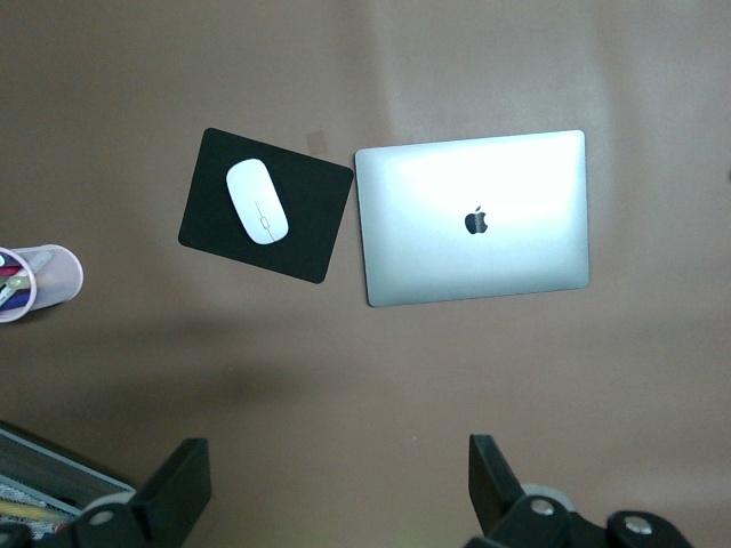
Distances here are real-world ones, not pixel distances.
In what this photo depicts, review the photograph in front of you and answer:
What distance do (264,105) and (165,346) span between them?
35.8 centimetres

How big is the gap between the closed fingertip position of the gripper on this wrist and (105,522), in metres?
0.081

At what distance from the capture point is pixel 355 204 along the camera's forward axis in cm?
59.3

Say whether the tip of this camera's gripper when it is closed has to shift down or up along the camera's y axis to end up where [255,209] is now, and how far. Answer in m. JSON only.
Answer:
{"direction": "up", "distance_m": 0.153}

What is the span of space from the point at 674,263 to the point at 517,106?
0.304 meters

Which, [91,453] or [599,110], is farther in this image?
[91,453]

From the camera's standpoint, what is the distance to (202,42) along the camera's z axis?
567mm

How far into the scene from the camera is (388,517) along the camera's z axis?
2.137 feet

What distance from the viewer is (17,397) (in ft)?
2.063

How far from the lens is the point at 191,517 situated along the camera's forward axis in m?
0.135

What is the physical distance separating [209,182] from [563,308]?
1.680 feet

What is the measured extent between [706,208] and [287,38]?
1.973ft

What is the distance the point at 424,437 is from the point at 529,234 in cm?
32.1

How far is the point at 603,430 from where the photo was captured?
0.633m

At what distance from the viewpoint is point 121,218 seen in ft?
1.957

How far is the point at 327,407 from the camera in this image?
2.066 ft

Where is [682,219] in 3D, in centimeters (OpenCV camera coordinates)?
(42.5, -8.0, 59.5)

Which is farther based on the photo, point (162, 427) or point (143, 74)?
point (162, 427)

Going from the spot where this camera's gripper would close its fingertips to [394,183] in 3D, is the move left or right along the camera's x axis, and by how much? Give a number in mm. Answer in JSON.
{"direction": "right", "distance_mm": 44}

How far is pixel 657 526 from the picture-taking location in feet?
0.305

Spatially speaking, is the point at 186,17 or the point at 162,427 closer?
the point at 186,17

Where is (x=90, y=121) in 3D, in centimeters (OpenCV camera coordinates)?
(-36.8, -20.8, 58.0)

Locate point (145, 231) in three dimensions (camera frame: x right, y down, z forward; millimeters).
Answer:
(-304, -65, 599)

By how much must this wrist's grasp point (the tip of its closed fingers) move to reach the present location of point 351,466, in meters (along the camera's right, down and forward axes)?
(-0.016, 0.210, 0.477)

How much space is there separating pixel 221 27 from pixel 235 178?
0.194 m
